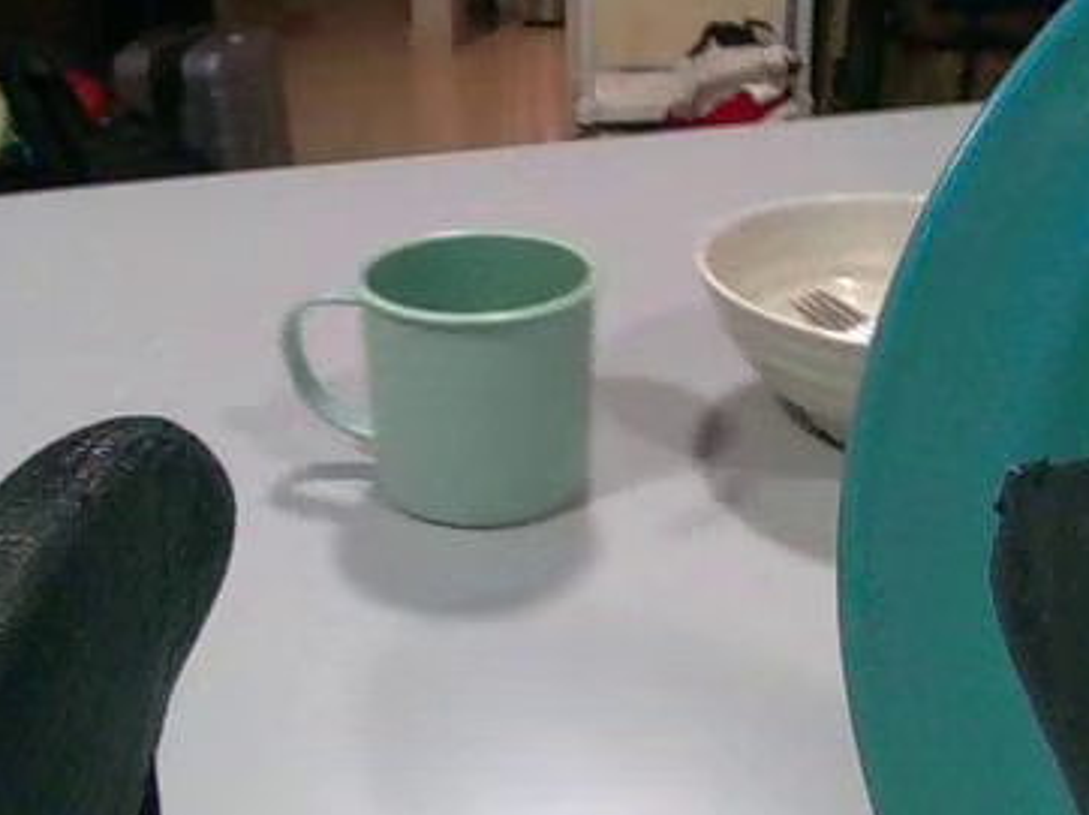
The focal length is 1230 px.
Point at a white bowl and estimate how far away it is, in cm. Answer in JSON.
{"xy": [837, 245], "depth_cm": 49.8}
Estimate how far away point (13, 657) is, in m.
0.066
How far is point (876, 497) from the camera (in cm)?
15.1
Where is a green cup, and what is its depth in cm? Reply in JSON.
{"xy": [476, 413], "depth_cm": 38.2}
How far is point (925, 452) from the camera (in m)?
0.150
